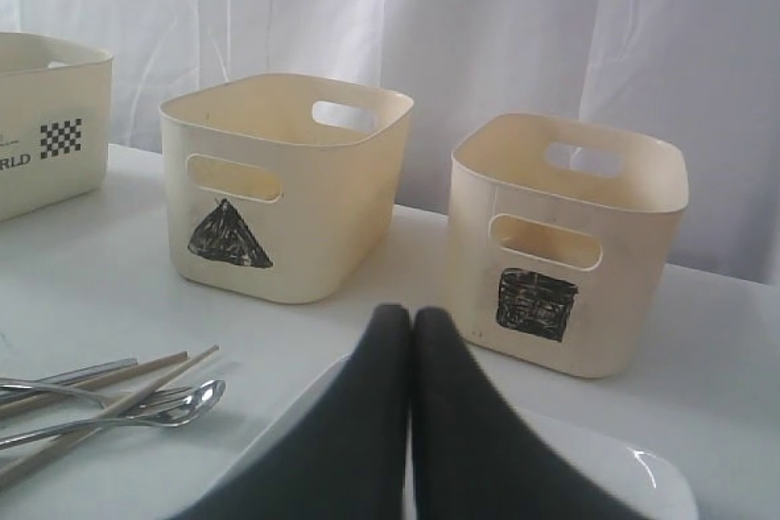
the spoon at (177, 413) horizontal side vs hand: left
fingertip advance needed to reach the spoon at (177, 413): 23.8 cm
vertical TCP jog to the spoon at (177, 413) in wrist frame: down 21.7 cm
